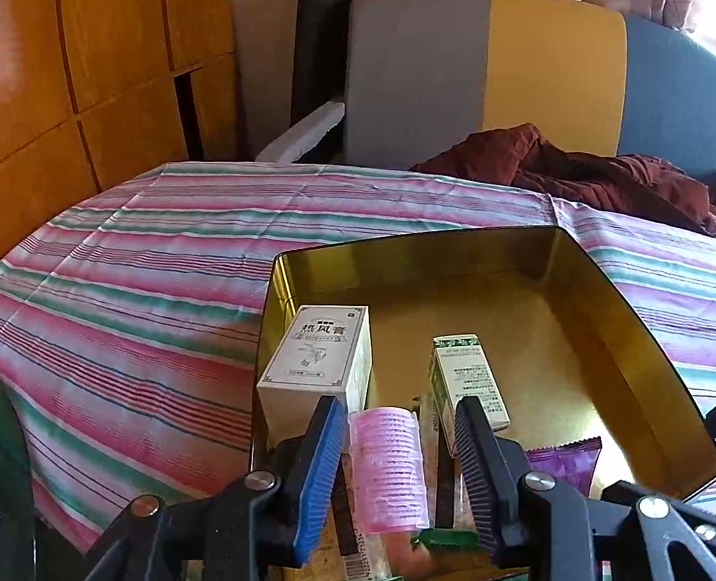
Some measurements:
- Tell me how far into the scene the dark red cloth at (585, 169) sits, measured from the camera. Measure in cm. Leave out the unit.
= 58.1
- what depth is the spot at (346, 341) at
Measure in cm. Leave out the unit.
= 24.2
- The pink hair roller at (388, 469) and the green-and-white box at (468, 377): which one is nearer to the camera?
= pink hair roller
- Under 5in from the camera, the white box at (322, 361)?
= no
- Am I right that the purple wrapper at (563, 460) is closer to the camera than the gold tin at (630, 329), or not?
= yes
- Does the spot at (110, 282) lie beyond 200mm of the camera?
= yes
